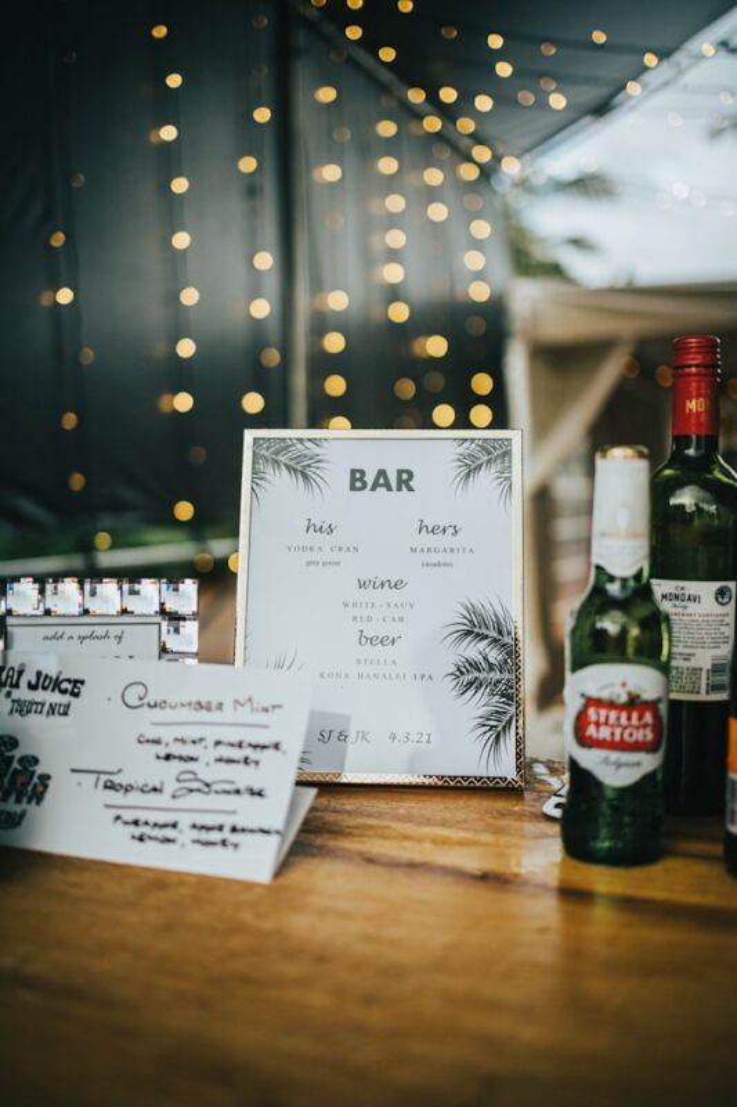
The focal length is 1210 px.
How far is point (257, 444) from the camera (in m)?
0.837
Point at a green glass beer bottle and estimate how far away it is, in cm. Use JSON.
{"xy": [616, 678], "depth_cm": 65.9}
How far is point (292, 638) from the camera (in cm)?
81.0
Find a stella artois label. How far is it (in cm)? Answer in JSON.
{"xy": [616, 721], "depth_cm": 65.9}
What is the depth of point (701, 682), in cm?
74.0
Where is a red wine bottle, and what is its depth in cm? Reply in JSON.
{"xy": [697, 580], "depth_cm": 74.9}
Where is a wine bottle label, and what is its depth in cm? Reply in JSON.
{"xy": [698, 635], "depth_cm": 74.2}
